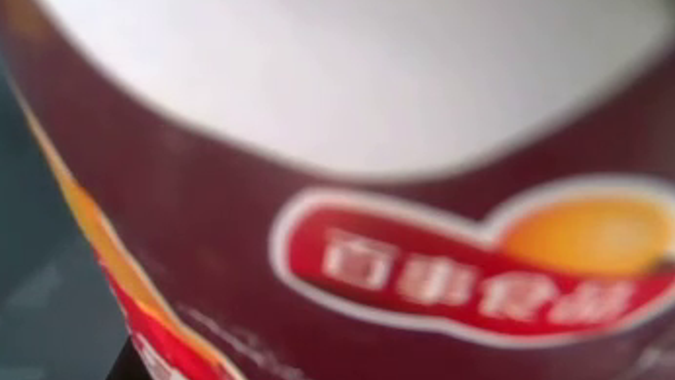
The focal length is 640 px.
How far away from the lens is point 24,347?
235mm

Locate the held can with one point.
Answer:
(447, 264)

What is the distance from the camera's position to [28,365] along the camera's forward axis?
232mm

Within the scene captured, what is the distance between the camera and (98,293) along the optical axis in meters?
0.255

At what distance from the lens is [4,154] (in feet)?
0.916

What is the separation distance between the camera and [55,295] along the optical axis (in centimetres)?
25.0

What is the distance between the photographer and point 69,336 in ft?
0.794

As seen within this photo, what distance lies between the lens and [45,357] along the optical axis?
235 millimetres
